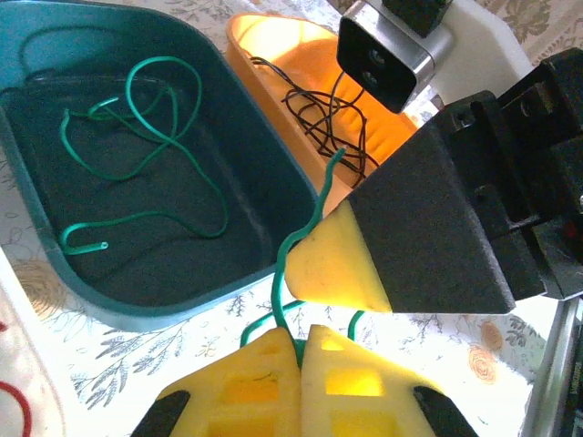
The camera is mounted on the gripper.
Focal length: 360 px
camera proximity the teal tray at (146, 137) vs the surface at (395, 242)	the surface at (395, 242)
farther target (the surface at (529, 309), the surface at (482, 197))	the surface at (529, 309)
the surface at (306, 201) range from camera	25.3 cm
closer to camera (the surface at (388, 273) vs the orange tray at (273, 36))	the surface at (388, 273)
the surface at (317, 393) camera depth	6.2 cm
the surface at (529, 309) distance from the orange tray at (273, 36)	41.9 cm
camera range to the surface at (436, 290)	9.8 cm
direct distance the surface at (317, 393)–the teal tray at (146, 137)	27.9 cm
